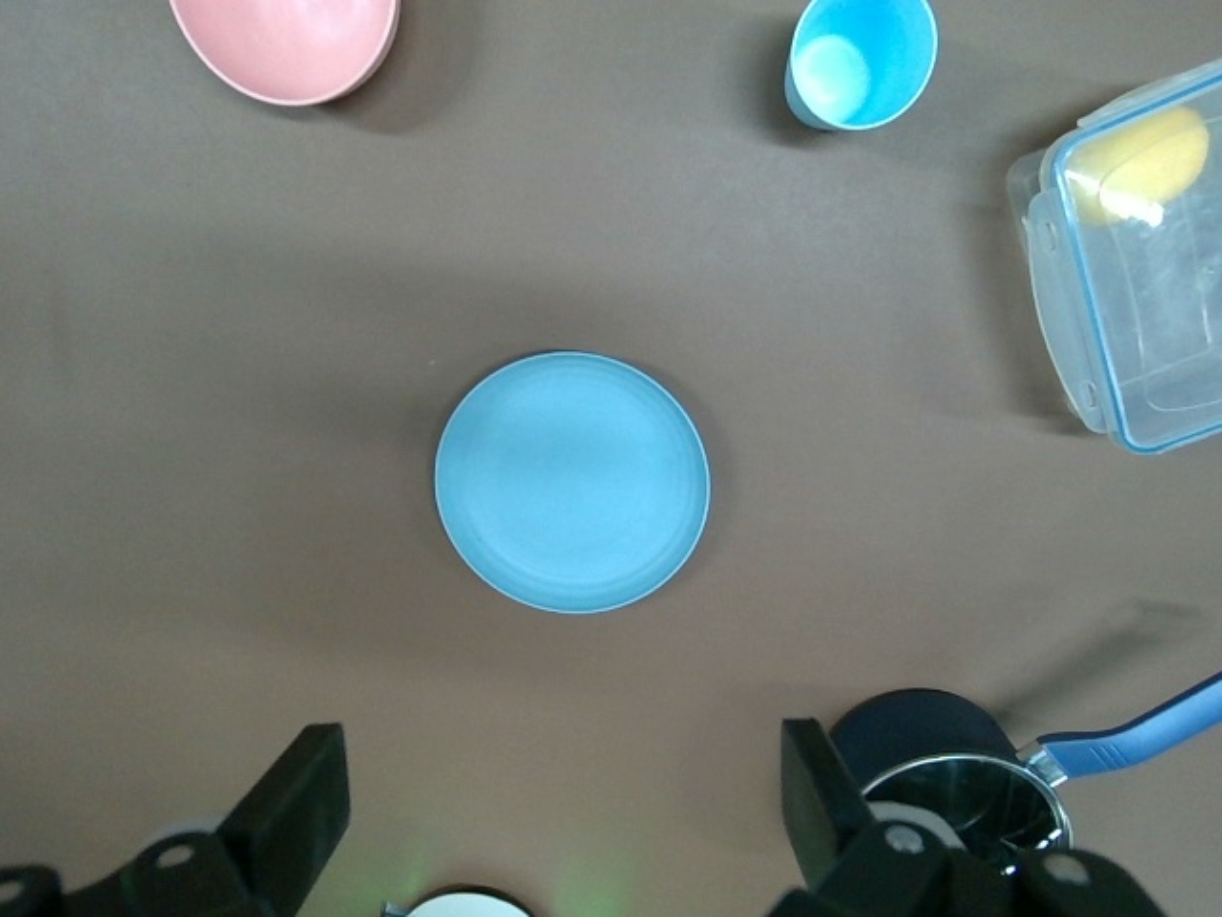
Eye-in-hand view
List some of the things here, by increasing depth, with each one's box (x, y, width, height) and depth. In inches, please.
1. yellow lemon: [1065, 107, 146, 118], 16.3 in
2. clear plastic container: [1008, 61, 214, 392], 16.6 in
3. blue cup: [785, 0, 153, 130], 18.0 in
4. pink bowl: [170, 0, 229, 105], 18.2 in
5. saucepan with blue handle: [831, 672, 391, 199], 20.2 in
6. blue plate: [435, 352, 275, 261], 21.7 in

